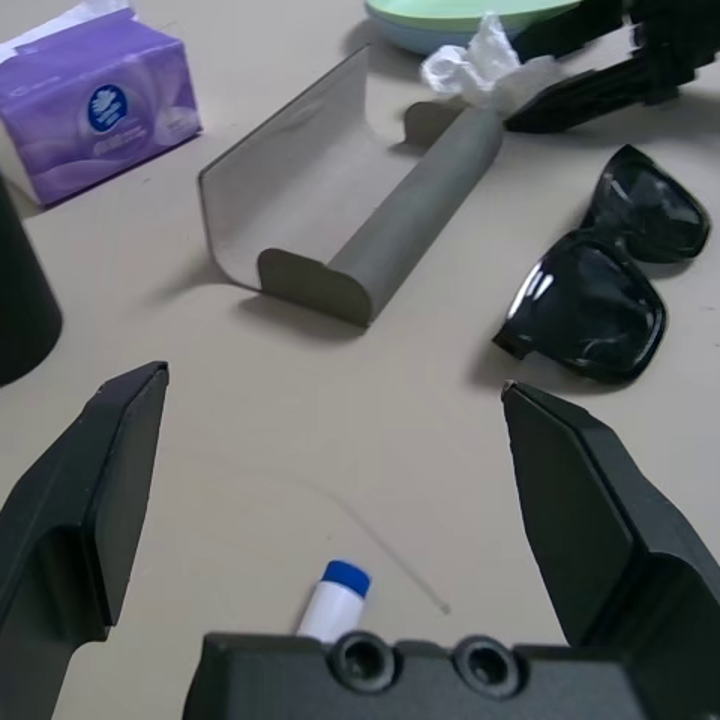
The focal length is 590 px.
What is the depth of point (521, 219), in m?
0.293
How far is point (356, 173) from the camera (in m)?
0.340
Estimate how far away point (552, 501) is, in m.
0.103
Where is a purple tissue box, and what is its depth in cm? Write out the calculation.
Position in the image: (92, 108)
Endpoints: (58, 32), (119, 171)
Size in pixels = √((119 - 58)² + (171 - 32)²) = 152 px
Real size ≈ 8.7 cm
Distance = focal length × real size / size in pixels = 590 × 8.7 / 152 = 33.8 cm
